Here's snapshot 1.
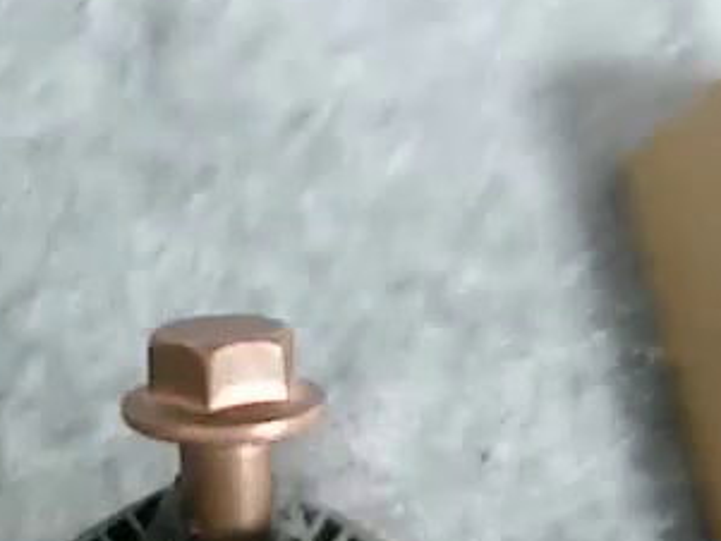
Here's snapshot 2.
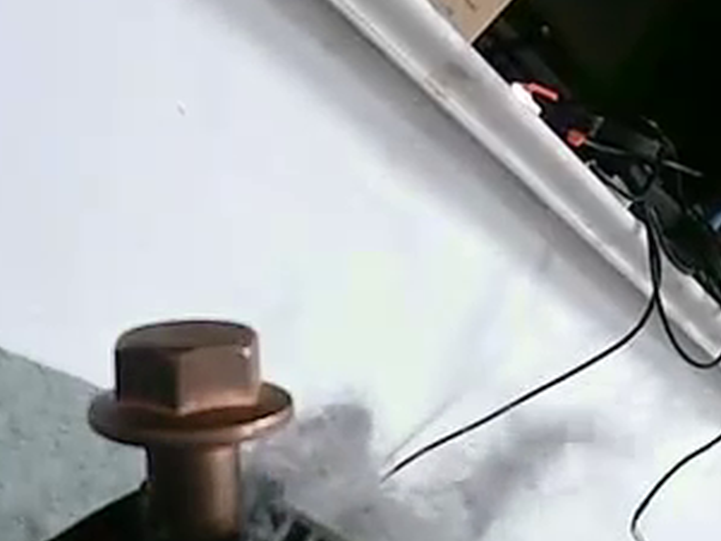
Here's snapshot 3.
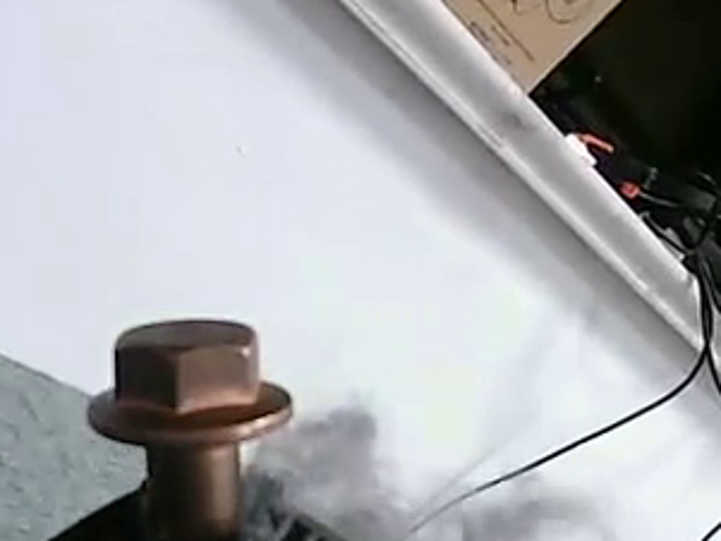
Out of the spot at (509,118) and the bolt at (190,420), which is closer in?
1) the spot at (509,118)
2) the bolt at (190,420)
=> 2
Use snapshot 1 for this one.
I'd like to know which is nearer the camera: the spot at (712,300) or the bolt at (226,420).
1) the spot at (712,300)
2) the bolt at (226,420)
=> 2
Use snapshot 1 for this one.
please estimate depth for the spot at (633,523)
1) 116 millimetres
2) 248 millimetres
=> 2
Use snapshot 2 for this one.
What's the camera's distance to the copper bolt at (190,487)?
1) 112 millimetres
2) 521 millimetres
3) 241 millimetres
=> 1
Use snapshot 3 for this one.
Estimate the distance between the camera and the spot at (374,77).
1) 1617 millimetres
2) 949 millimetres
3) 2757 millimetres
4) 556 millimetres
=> 4
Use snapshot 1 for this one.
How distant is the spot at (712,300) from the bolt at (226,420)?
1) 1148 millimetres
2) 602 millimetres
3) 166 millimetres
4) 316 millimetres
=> 3
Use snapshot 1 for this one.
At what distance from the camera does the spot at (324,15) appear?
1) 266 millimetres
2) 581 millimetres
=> 1
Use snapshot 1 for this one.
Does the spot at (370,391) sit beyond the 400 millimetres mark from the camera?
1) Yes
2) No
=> 2
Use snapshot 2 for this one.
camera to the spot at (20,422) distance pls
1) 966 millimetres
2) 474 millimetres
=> 2
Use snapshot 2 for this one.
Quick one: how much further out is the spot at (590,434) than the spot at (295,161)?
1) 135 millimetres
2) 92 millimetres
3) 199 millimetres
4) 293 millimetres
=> 4
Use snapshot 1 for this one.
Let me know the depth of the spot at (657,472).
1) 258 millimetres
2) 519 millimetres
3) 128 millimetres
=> 1
